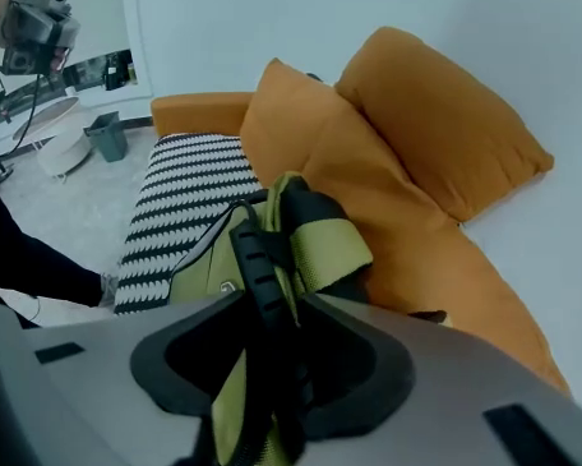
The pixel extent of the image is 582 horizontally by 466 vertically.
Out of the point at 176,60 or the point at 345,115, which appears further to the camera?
the point at 176,60

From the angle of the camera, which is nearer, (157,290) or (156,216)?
(157,290)

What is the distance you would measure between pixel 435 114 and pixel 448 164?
5.7 cm

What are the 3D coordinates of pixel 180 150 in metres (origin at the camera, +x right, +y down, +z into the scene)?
(-0.390, -0.286, 0.579)

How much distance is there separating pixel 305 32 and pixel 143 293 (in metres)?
1.447

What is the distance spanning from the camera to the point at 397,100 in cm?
18.2

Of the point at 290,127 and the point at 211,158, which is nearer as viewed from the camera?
the point at 290,127

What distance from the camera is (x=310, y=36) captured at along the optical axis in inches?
31.90

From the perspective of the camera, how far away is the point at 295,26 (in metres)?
0.754

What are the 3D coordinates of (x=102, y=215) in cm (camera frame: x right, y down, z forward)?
(-93.1, -5.7, 71.7)

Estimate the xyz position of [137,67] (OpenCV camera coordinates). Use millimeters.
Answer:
(-1033, -1084, 779)

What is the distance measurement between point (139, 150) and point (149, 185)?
2.620 feet

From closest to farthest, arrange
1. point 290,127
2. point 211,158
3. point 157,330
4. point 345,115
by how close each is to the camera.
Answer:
point 157,330 → point 345,115 → point 290,127 → point 211,158

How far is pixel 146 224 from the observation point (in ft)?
1.411

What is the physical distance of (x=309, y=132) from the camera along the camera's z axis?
11.40 inches

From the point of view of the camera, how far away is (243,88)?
45.55 inches

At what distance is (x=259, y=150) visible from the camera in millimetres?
465

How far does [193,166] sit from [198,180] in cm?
6.9

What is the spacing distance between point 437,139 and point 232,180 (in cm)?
49.6

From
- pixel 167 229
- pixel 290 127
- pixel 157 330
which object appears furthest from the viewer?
pixel 167 229

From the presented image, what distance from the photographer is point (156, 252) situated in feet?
1.300

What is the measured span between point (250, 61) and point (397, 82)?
134.8 centimetres

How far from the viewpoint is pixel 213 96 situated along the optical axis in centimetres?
57.5
